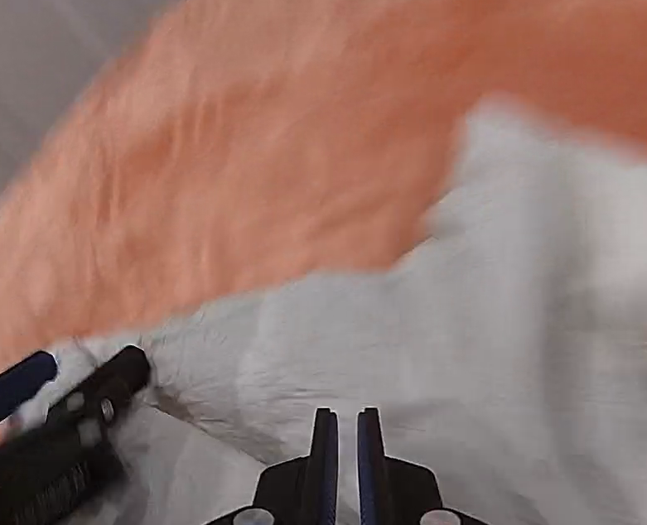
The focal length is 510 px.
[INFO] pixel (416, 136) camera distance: 237 millimetres.
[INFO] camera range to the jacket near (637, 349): 123 millimetres.
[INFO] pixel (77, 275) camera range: 284 millimetres.
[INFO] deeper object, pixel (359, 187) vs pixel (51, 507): Pixel (359, 187).
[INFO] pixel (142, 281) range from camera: 256 millimetres.
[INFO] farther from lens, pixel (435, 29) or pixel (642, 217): Pixel (435, 29).
